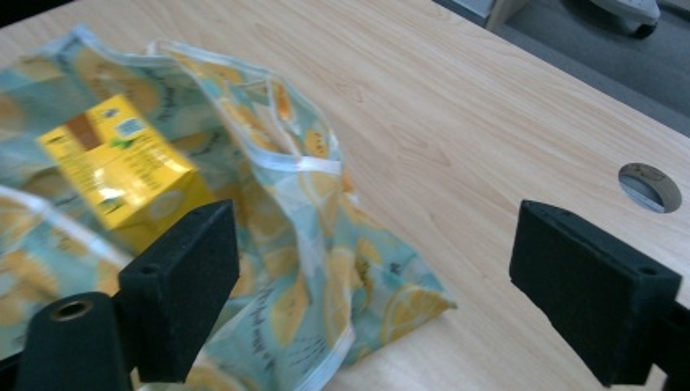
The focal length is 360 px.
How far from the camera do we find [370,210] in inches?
10.51

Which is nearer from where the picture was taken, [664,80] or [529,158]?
[529,158]

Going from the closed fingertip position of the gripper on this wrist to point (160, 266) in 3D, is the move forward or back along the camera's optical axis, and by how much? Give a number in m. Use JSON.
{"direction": "back", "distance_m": 0.047}

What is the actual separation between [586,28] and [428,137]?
1.562 metres

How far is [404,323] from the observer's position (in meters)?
0.199

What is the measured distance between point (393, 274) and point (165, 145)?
138 millimetres

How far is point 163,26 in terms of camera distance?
368 mm

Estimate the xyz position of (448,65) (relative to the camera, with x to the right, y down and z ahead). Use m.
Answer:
(0.106, -0.131, 0.359)

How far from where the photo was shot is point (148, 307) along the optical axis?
0.063 meters

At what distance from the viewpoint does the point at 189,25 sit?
1.217 ft

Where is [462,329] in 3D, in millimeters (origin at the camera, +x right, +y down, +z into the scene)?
(76, 86, 225)

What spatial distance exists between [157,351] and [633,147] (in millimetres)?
394

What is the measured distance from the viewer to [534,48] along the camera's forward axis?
1.334 metres

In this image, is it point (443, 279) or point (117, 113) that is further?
point (443, 279)

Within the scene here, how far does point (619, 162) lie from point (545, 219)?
0.293 metres

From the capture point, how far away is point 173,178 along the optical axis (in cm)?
14.7

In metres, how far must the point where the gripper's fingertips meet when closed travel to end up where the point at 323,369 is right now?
0.094

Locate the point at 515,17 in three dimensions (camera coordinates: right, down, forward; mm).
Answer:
(696, -725, 1432)

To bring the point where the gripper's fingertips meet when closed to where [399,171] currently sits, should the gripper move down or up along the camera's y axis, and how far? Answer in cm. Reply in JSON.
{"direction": "up", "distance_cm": 2.5}

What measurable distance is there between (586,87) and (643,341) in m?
0.375

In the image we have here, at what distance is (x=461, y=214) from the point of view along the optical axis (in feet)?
0.885

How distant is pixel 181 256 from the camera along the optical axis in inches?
2.71

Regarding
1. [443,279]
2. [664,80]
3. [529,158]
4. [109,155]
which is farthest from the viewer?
[664,80]

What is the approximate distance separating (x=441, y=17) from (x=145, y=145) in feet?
1.205

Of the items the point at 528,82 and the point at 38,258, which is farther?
the point at 528,82

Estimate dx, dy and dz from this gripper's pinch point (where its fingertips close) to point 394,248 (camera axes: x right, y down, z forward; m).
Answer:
(0.024, 0.028, 0.120)

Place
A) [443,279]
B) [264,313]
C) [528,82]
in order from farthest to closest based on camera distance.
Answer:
[528,82] → [443,279] → [264,313]
